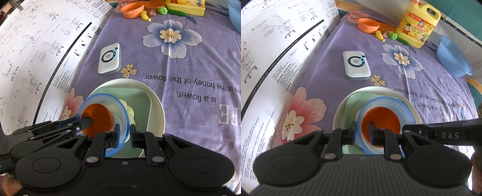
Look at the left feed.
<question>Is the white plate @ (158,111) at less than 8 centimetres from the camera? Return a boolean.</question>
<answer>False</answer>
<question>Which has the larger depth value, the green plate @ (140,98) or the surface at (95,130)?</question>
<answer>The green plate @ (140,98)</answer>
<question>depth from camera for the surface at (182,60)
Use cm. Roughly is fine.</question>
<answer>22 centimetres</answer>
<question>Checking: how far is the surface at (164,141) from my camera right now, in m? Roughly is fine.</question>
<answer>0.08 metres</answer>
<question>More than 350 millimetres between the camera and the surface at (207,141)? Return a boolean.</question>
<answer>False</answer>
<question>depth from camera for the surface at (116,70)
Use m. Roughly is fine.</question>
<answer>0.27 metres</answer>
